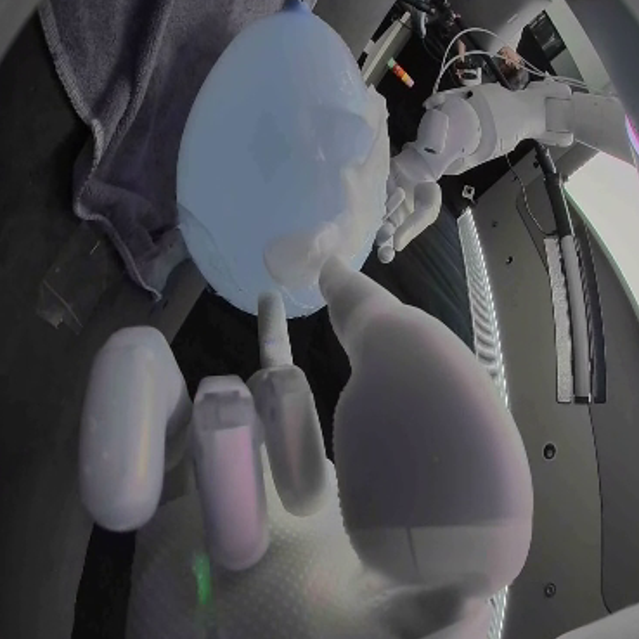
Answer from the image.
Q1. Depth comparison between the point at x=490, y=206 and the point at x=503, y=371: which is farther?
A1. point at x=490, y=206

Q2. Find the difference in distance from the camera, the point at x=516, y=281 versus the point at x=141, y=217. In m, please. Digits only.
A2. 1.39

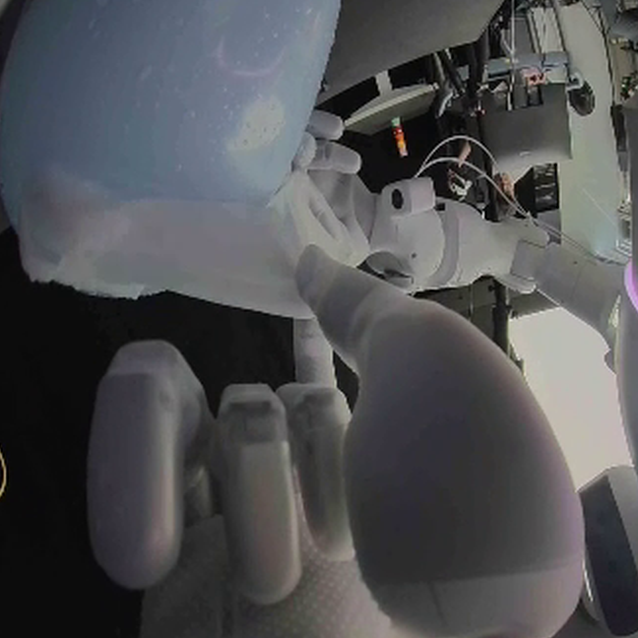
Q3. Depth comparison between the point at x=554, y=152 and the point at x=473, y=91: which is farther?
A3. point at x=554, y=152

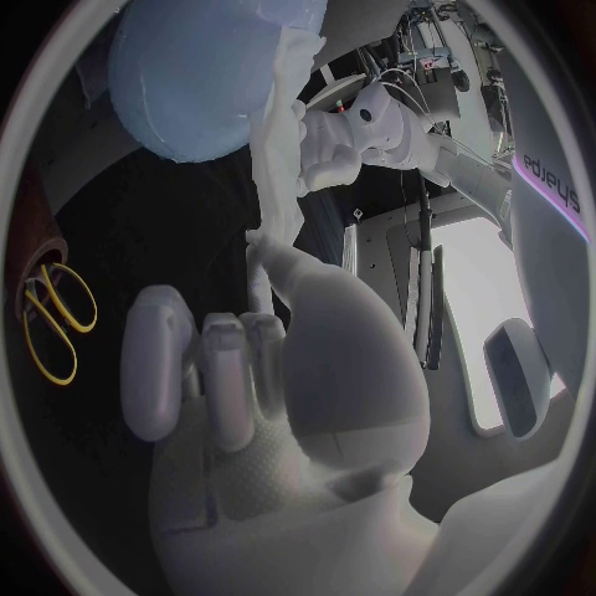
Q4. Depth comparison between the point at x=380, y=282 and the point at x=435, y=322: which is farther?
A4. point at x=380, y=282

